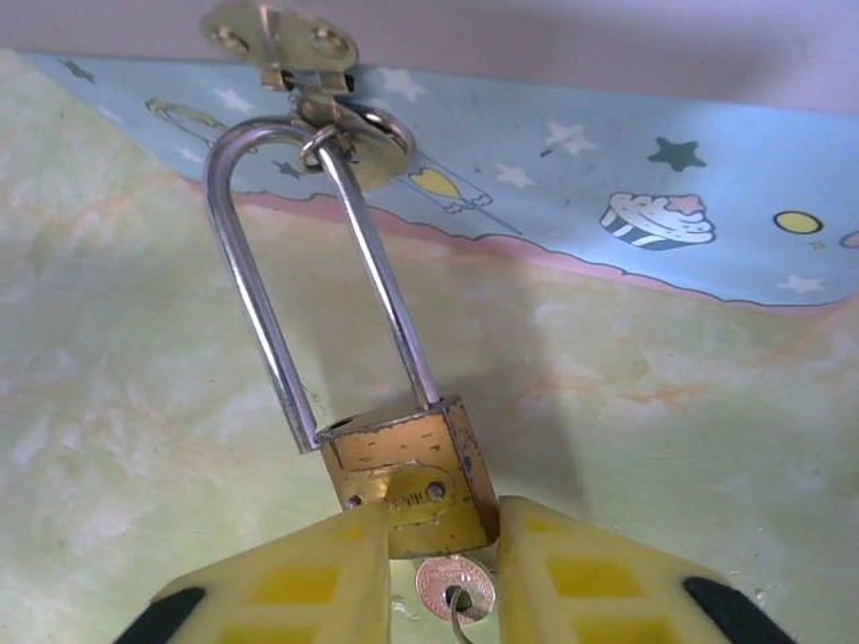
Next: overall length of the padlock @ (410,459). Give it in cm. About 7.9 cm
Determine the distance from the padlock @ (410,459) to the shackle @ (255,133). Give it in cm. About 6.0 cm
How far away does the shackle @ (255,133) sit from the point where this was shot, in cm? About 8.5 cm
